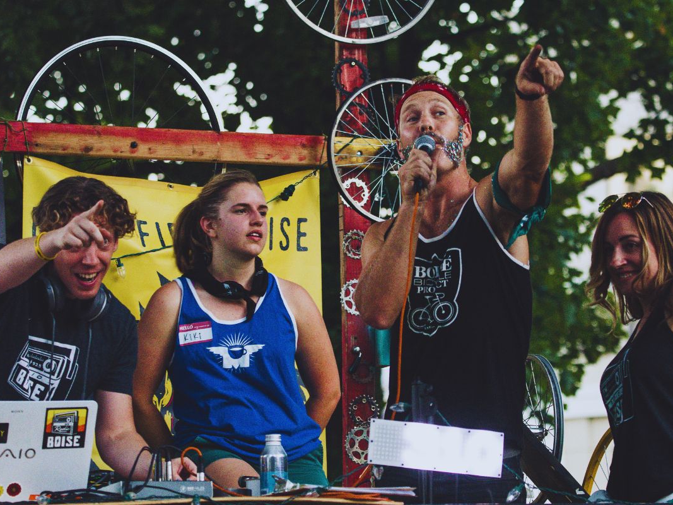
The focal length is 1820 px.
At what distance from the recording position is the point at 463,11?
17.5 metres

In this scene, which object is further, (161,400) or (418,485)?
(161,400)

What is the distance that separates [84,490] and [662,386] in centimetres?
238

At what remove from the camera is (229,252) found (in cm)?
840

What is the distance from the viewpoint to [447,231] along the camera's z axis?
685cm

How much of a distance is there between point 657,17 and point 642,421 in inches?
465

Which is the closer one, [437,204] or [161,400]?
[437,204]

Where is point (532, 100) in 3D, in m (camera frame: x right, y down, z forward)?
(0.63, -0.49, 5.86)

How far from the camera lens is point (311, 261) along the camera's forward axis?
1011 cm

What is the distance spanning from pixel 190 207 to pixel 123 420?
1.27m

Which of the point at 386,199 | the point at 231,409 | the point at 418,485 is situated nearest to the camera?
the point at 418,485

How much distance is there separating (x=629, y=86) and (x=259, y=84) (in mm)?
4451

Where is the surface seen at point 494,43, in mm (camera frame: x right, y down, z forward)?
(1506, -1991, 17407)

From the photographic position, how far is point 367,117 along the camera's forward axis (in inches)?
404

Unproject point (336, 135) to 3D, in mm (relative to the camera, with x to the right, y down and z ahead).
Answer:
(0, -651, 10140)

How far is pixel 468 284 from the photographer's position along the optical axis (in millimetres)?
6675

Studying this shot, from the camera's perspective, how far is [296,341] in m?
8.40

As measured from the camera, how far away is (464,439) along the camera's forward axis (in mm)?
5368

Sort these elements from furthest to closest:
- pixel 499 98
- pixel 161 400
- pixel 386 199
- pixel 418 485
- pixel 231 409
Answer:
pixel 499 98 → pixel 386 199 → pixel 161 400 → pixel 231 409 → pixel 418 485

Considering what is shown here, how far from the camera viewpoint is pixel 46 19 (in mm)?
14677

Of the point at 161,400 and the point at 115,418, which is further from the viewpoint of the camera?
the point at 161,400

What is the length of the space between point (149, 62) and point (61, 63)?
15.0 feet

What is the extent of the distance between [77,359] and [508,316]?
2.03 metres
